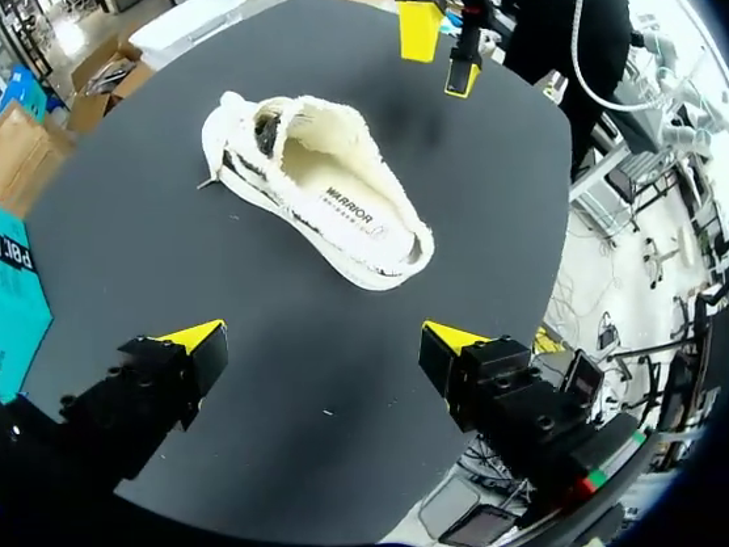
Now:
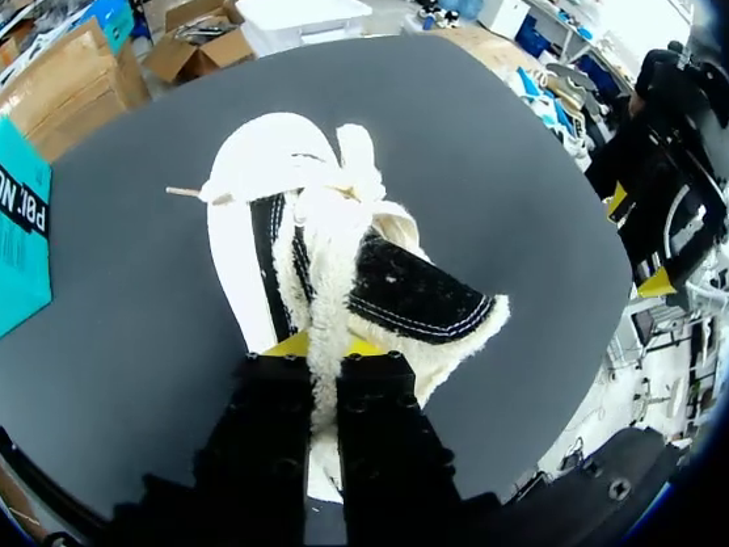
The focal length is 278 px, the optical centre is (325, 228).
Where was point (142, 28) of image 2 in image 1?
[53, 100]
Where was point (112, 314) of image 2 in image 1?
[106, 300]
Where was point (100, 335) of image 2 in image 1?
[101, 325]
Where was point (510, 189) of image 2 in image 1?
[399, 79]
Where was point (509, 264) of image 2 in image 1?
[417, 130]
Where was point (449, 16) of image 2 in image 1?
out of view
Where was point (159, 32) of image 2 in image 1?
[70, 97]
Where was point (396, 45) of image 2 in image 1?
[274, 14]
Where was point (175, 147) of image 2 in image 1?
[118, 157]
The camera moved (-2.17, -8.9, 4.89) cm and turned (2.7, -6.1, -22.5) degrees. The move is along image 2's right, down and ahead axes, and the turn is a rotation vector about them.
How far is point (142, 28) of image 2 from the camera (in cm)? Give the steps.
Same point in image 1: (53, 100)
Lens distortion: too large to triangulate
Estimated depth ≈ 146.9 cm
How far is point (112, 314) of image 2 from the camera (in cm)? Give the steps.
Same point in image 1: (106, 300)
Lens distortion: too large to triangulate
Estimated depth ≈ 20.9 cm
